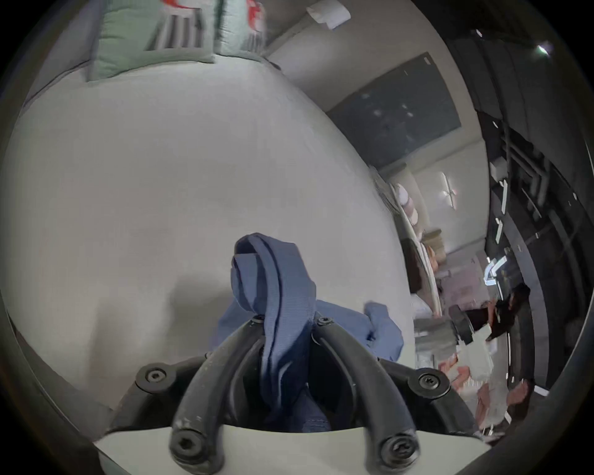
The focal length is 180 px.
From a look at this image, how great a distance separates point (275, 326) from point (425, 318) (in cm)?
204.6

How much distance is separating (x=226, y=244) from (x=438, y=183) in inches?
159.97

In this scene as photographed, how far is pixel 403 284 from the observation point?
0.831 metres

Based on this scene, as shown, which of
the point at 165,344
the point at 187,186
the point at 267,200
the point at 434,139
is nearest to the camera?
the point at 165,344

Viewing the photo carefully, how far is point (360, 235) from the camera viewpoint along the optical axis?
55.2 centimetres

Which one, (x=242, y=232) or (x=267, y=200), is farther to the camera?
(x=267, y=200)

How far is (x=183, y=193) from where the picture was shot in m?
0.185

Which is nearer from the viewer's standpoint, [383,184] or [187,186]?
[187,186]

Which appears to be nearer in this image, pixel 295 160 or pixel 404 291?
pixel 295 160

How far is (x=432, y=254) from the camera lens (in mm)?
4083

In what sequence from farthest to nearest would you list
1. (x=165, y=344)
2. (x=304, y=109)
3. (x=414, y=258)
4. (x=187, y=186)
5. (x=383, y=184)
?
(x=414, y=258) → (x=383, y=184) → (x=304, y=109) → (x=187, y=186) → (x=165, y=344)

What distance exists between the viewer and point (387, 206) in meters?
1.200

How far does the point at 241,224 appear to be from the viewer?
0.770 ft

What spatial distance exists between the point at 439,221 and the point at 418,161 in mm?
1903

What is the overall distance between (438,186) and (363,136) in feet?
6.395

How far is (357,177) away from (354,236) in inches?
18.53

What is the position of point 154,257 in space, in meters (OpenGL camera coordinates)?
(-0.144, -0.020, -0.139)

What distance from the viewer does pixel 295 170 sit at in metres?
0.393

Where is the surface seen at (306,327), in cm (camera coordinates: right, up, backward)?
(0.5, -4.8, -8.5)

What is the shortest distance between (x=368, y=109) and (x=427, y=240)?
11.702ft

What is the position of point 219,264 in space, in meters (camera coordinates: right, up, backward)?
(-0.091, -0.032, -0.192)

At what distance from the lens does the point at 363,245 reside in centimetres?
53.4

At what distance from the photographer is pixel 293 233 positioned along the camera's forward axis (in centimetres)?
30.9
